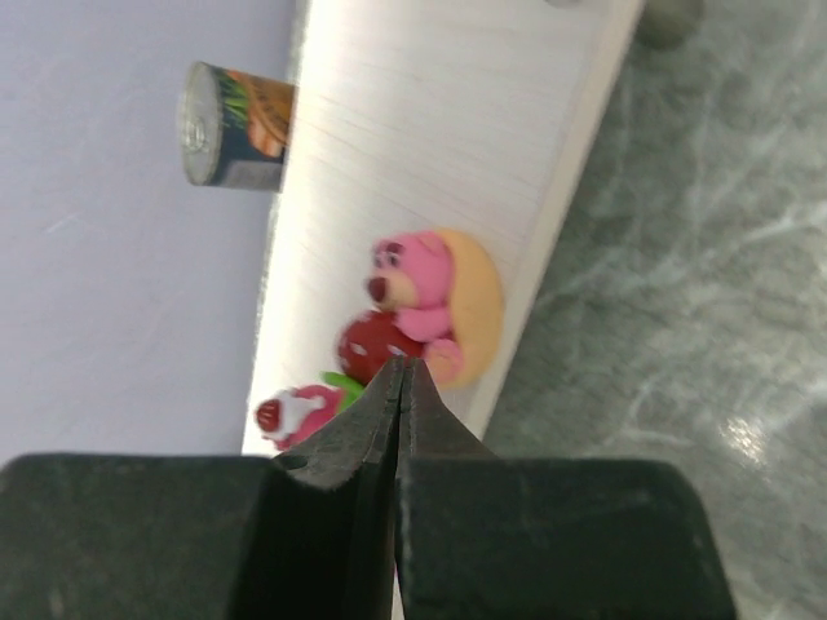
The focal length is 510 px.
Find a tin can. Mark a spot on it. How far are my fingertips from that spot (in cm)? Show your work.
Where the fingertips would meet: pixel (404, 370), depth: about 14.9 cm
Tin can: pixel (234, 113), depth: about 29.6 cm
Forward = object depth - fingertip depth = 29.6 - 14.9 = 14.7 cm
Right of the fingertips: about -10.5 cm
Down from the fingertips: about -13.2 cm
Total distance = sqrt(forward^2 + right^2 + down^2) = sqrt(14.7^2 + (-10.5)^2 + (-13.2)^2) = 22.4 cm
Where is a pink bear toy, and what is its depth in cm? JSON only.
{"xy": [411, 277], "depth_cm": 18.0}
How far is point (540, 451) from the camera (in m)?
0.258
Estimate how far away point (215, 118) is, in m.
0.293
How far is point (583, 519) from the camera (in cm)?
3.1
